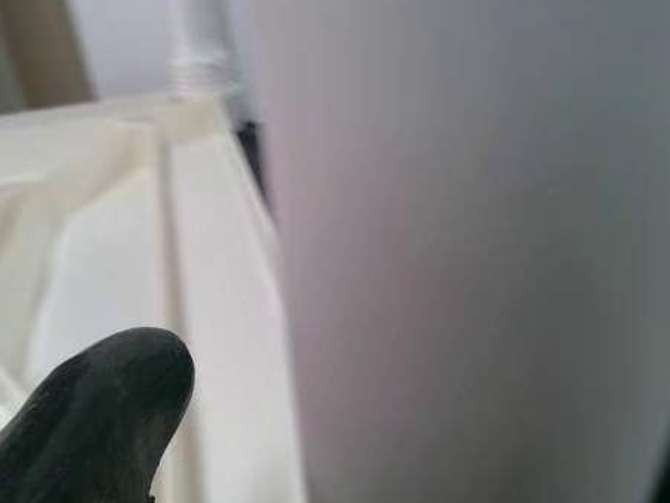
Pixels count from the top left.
### please estimate depth for the spot at pixel (66, 418)
a) 64 millimeters b) 36 millimeters
a

### I'd like the distance from the camera to the spot at pixel (41, 423).
a) 64 millimeters b) 230 millimeters c) 33 millimeters d) 121 millimeters
a

### From the camera, how far is the spot at pixel (146, 376)?
a) 78 millimeters b) 48 millimeters
a

### How far apart, point to point, are the spot at pixel (82, 470) and the spot at pixel (61, 427)?
6 millimeters

### Given the spot at pixel (643, 64) and the spot at pixel (87, 427), return the one closer to the camera.
a) the spot at pixel (643, 64) b) the spot at pixel (87, 427)
a

### What's the depth of the spot at pixel (82, 470) in this frame?
a) 124 millimeters b) 60 millimeters c) 29 millimeters d) 257 millimeters
b

